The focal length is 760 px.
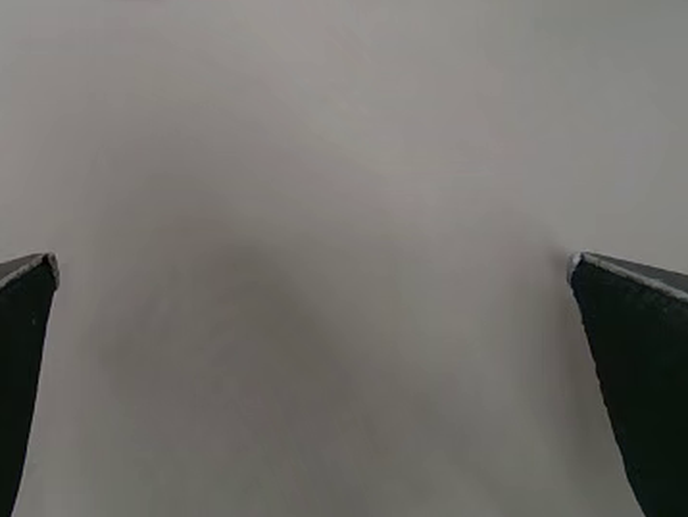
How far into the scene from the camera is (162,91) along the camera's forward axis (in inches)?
4.59

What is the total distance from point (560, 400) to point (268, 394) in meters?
0.039

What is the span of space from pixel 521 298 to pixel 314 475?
0.038 metres

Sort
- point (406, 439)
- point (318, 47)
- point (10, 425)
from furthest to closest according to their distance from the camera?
point (318, 47)
point (406, 439)
point (10, 425)

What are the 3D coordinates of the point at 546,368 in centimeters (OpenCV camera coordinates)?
(2.7, 1.5, 10.7)

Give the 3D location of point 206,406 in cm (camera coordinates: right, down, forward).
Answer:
(-1.8, 1.9, 9.9)

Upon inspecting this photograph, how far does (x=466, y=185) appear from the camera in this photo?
114 mm

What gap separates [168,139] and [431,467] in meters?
0.061

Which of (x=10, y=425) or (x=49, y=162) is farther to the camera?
(x=49, y=162)

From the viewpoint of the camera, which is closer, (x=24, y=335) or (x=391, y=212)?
(x=24, y=335)

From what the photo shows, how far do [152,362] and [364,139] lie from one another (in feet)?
0.150

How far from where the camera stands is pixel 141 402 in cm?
9.8

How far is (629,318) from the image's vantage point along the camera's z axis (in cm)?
9.0

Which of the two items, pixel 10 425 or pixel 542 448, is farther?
pixel 542 448

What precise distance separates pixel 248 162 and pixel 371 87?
23 mm

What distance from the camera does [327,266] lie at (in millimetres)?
110

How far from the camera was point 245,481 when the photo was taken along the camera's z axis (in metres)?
0.097

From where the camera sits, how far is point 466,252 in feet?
0.366

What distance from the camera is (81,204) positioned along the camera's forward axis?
0.359ft

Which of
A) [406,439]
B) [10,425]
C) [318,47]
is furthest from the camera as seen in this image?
[318,47]

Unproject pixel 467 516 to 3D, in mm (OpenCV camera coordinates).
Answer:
(15, 32, 98)

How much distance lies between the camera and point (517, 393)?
10.6cm
